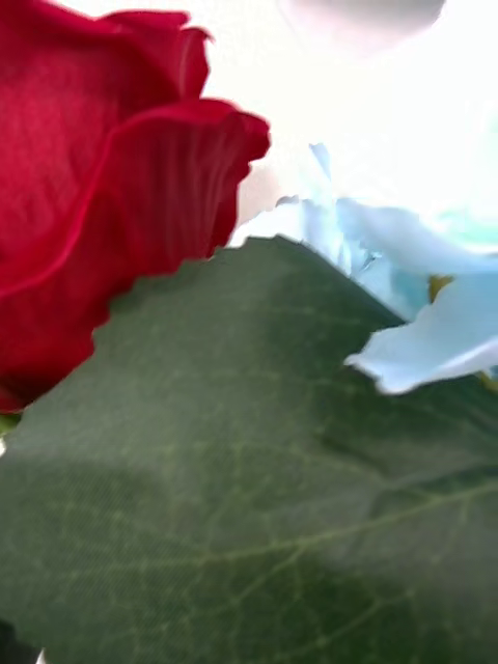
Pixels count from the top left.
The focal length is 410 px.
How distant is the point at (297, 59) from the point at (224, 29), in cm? That's roughly 2.3cm.
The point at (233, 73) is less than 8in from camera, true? Yes
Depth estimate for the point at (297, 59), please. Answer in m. 0.122m, roughly.
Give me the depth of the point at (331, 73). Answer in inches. Maybe 4.8in.
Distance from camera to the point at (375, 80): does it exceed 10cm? Yes
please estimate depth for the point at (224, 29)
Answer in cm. I'd say 12.0cm.
